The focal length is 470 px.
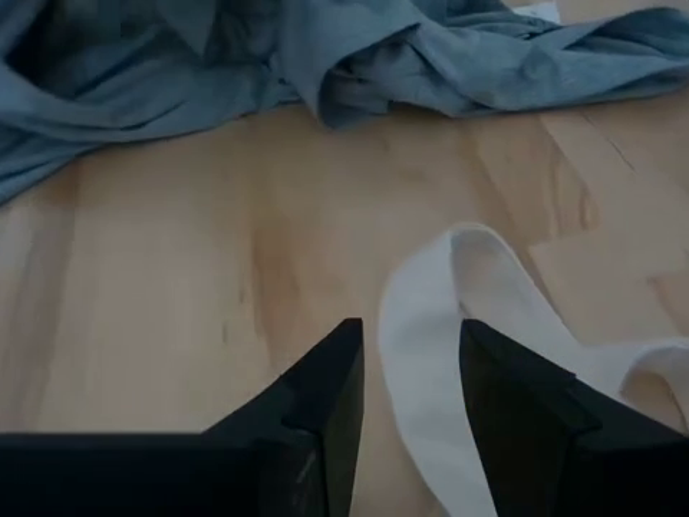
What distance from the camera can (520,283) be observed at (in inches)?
8.45

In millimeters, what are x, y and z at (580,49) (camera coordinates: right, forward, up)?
(152, 287, 134)

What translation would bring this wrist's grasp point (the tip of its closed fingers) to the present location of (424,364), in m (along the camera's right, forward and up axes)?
(0.013, 0.071, -0.021)

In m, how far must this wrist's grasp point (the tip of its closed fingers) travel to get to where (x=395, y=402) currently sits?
0.076

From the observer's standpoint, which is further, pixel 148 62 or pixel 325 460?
pixel 148 62

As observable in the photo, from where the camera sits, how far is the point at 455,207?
0.833 ft

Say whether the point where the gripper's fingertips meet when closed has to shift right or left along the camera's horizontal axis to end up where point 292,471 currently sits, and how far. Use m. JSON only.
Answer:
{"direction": "left", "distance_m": 0.023}

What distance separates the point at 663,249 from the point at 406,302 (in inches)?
5.47

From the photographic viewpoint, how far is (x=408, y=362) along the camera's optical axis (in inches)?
7.08

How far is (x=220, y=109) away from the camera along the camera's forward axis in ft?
1.065

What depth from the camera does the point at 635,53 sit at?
0.275m

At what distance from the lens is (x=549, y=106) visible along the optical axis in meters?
0.284

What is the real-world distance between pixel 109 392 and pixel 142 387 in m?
0.017

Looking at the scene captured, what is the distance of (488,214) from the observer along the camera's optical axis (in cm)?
24.7

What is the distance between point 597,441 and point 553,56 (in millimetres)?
293

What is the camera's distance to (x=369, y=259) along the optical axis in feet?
0.804

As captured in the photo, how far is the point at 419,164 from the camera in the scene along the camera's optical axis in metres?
0.276

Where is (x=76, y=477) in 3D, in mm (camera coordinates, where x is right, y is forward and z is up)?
(-21, 37, -17)

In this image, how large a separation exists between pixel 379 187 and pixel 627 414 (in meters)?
0.220

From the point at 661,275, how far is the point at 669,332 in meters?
0.030

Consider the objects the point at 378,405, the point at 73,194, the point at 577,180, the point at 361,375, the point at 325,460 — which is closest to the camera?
the point at 325,460

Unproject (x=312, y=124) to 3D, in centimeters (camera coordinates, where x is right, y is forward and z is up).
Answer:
(-2.1, 31.2, 8.9)

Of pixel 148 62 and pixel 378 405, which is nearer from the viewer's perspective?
pixel 378 405

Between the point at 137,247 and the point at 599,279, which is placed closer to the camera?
the point at 599,279

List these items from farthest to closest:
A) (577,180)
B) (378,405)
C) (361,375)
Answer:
(577,180) → (378,405) → (361,375)

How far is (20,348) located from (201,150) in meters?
0.154

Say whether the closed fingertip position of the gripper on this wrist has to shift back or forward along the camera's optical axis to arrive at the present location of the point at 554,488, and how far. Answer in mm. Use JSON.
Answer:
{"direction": "back", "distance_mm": 47}
